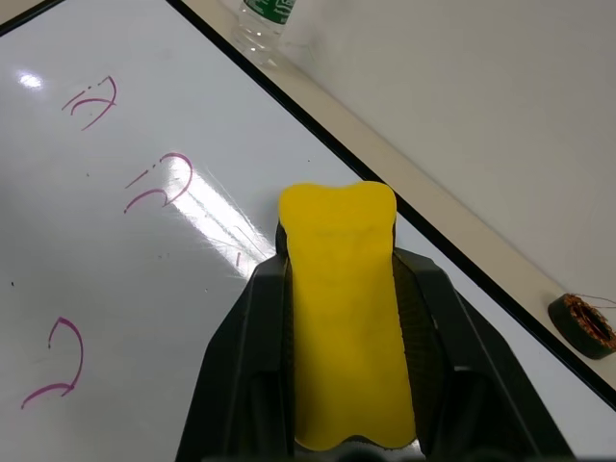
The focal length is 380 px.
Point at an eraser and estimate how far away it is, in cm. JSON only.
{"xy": [342, 319], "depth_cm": 8.9}
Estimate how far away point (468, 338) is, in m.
0.066
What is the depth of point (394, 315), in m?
0.090
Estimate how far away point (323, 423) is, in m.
0.080
